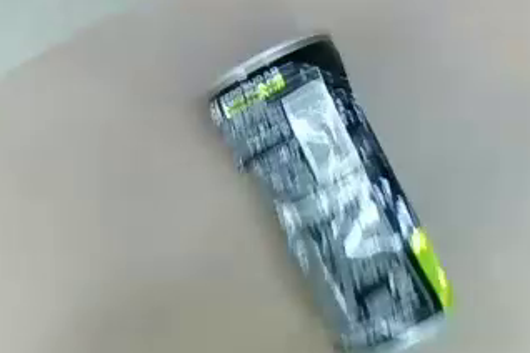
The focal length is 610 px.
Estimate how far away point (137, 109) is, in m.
0.237
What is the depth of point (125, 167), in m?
0.239
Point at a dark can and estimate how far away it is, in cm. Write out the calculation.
Pixel: (285, 110)
Edge pixels: (260, 55), (402, 347)
Apparent span = sqrt((402 - 260)^2 + (347 - 55)^2) = 325 px
Actual span ≈ 11.1 cm
Depth = focal length * actual span / apparent span = 610 * 11.1 / 325 = 20.8 cm
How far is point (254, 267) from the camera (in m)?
0.248
